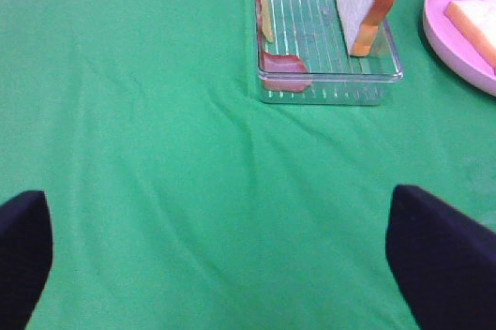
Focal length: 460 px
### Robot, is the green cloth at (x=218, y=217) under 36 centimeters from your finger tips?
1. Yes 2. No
1

